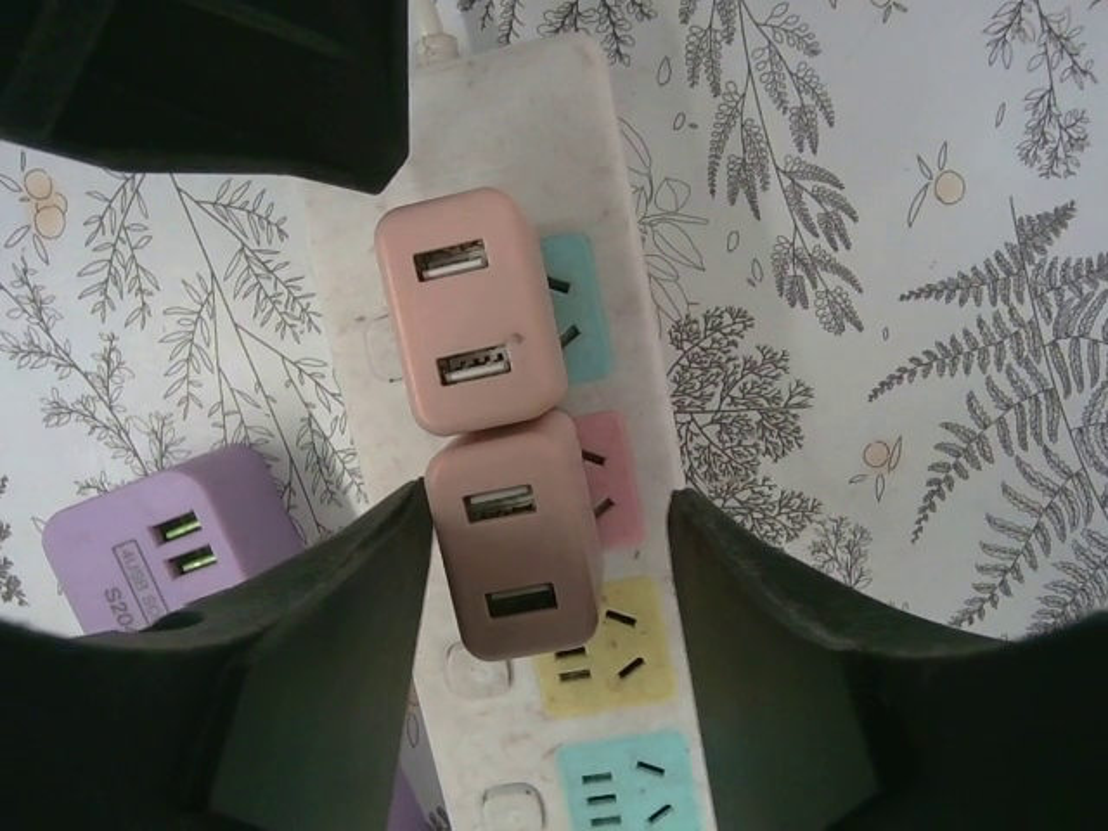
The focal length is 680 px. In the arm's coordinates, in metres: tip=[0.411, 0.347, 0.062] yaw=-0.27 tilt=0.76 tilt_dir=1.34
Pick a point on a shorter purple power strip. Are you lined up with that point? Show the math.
Shorter purple power strip: pixel (167, 554)
Going straight down, the gripper lands at: (549, 500)
Error right in the image ≈ -0.099 m
Error up in the image ≈ -0.020 m
Image right, in the arm's axes = (cos(yaw), sin(yaw)) = (cos(-0.27), sin(-0.27)) = (0.964, -0.267)
Image up, in the arm's axes = (-sin(yaw), cos(yaw)) = (0.267, 0.964)
Move = error right * image right + error up * image up = -0.099 * (0.964, -0.267) + (-0.020) * (0.267, 0.964) = (-0.101, 0.007) m
New position = tip + move = (0.411, 0.347) + (-0.101, 0.007) = (0.310, 0.354) m
Distance to move = sqrt((-0.101)^2 + 0.007^2) = 0.101 m
Lined up (within 0.02 m)? 0.101 >= 0.02, so no
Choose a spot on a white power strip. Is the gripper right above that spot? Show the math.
White power strip: pixel (521, 106)
Going straight down, the gripper lands at: (549, 500)
Error right in the image ≈ -0.008 m
Error up in the image ≈ 0.087 m
Image right, in the arm's axes = (cos(yaw), sin(yaw)) = (cos(-0.27), sin(-0.27)) = (0.964, -0.267)
Image up, in the arm's axes = (-sin(yaw), cos(yaw)) = (0.267, 0.964)
Move = error right * image right + error up * image up = -0.008 * (0.964, -0.267) + 0.087 * (0.267, 0.964) = (0.016, 0.086) m
New position = tip + move = (0.411, 0.347) + (0.016, 0.086) = (0.427, 0.433) m
Distance to move = sqrt(0.016^2 + 0.086^2) = 0.087 m
Lined up (within 0.02 m)? 0.087 >= 0.02, so no
